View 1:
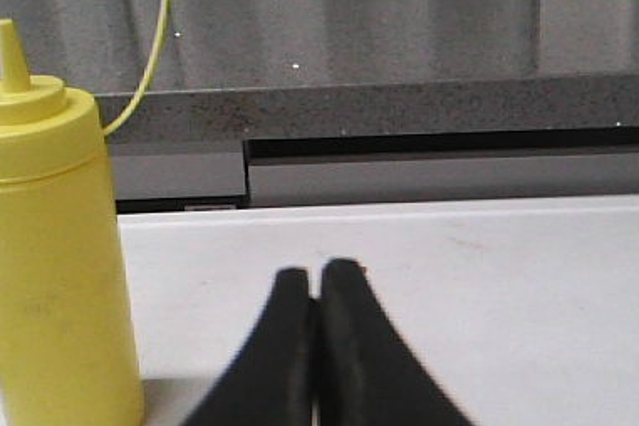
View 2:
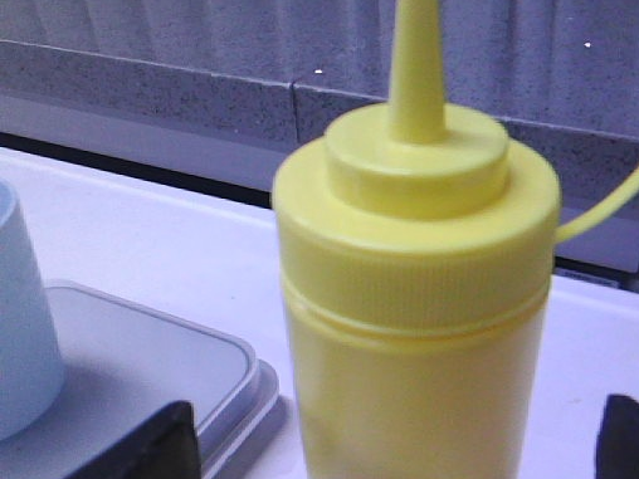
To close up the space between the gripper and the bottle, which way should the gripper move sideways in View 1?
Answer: left
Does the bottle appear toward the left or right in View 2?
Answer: right
